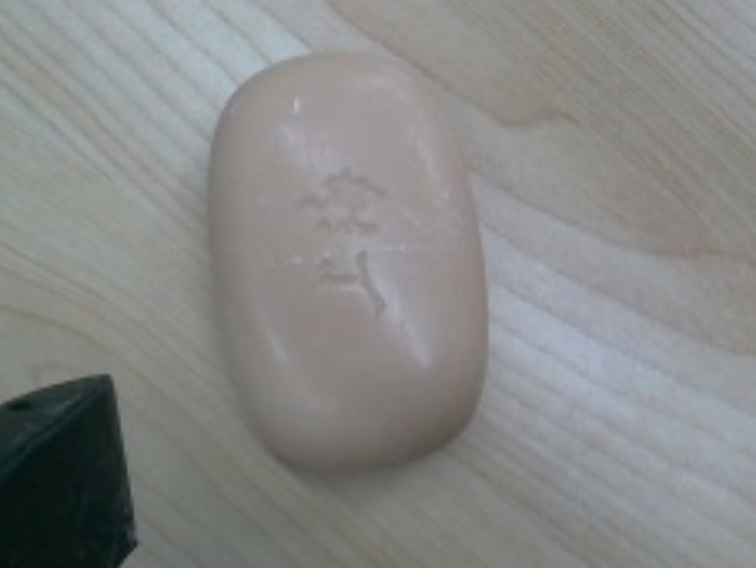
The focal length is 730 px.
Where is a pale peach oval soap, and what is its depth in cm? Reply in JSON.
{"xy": [346, 262], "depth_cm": 14.8}
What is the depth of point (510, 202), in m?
0.180
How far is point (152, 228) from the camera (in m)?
0.170
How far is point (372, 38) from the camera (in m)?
0.179
